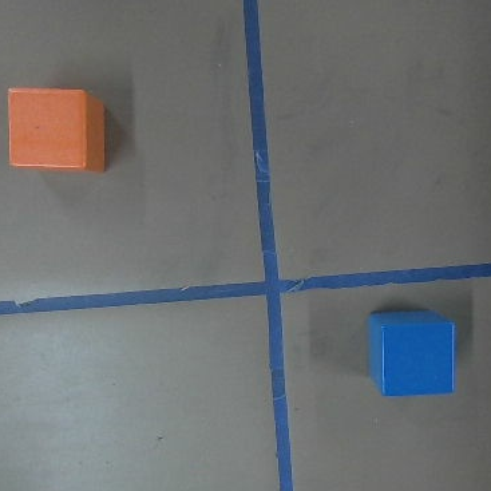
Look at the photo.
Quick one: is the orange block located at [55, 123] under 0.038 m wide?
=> no
